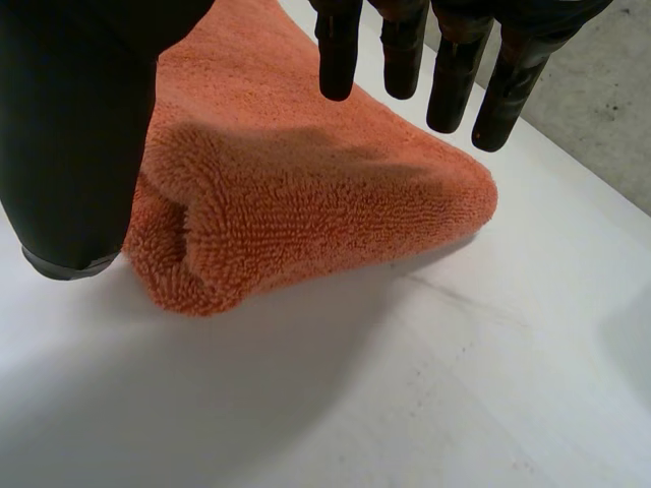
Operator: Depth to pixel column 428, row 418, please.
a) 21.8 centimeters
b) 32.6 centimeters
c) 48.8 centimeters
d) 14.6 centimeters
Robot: d
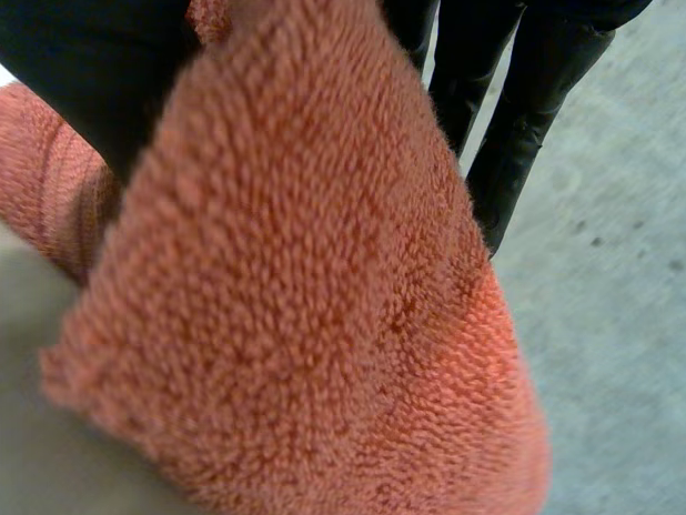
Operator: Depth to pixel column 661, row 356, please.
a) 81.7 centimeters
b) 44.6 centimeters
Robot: b
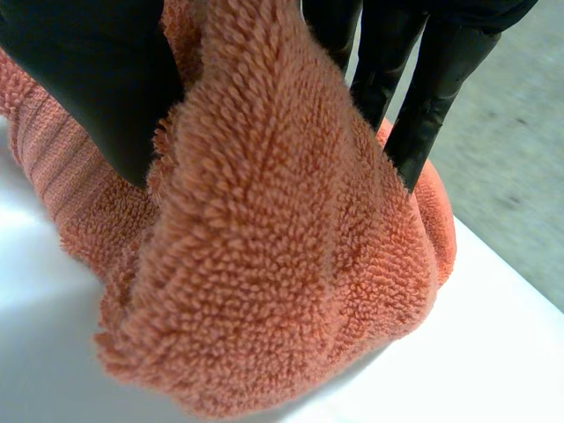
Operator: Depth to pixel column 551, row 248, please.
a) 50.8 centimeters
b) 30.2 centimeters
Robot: a
